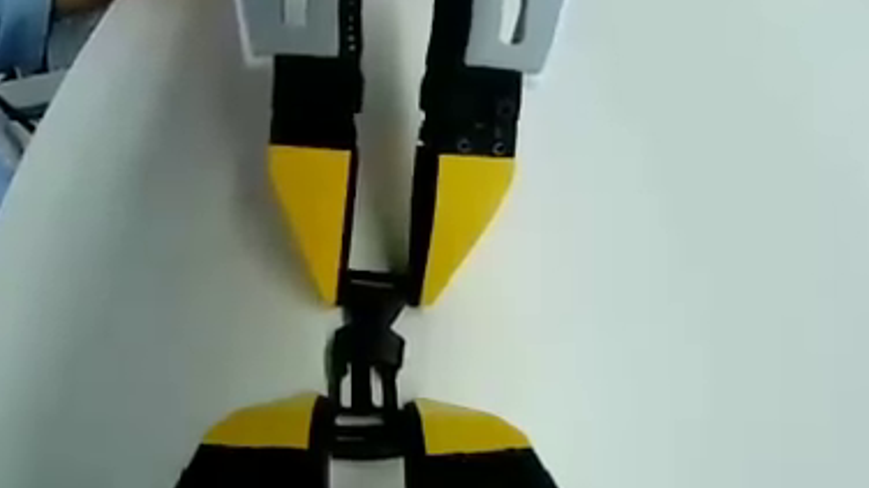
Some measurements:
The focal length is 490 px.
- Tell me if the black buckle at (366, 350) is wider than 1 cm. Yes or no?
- yes
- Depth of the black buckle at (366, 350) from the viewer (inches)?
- 5.2 in
